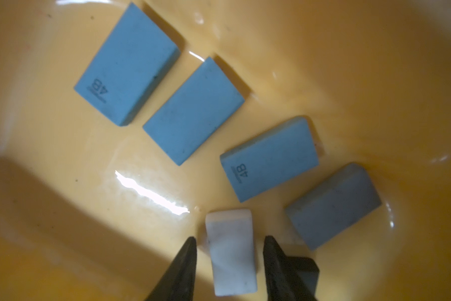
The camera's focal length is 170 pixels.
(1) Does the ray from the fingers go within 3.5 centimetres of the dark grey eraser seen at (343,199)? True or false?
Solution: false
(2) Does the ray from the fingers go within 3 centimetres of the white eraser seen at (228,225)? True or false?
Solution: true
